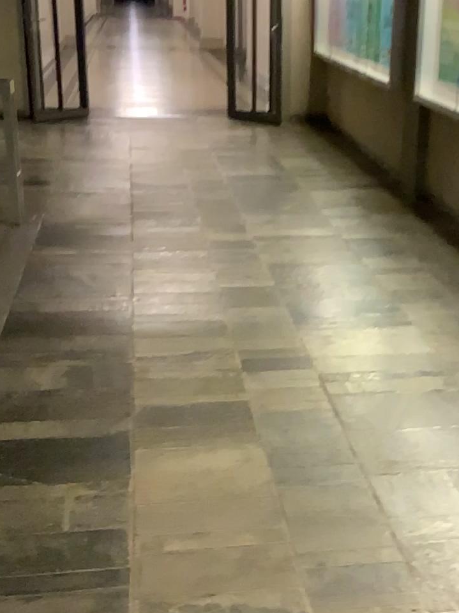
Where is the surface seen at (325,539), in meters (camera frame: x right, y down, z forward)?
(0.28, 0.68, 2.92)

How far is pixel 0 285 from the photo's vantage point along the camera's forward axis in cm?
504

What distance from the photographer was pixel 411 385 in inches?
157

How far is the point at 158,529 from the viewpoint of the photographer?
2.99 meters

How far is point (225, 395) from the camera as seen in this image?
155 inches

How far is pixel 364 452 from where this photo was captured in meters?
3.45

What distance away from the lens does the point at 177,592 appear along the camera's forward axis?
268cm

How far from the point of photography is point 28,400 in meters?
3.90

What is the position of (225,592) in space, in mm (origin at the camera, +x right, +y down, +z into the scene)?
(-12, 757, 2674)

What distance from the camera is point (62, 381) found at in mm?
4074

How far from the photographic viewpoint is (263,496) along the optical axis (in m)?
3.18
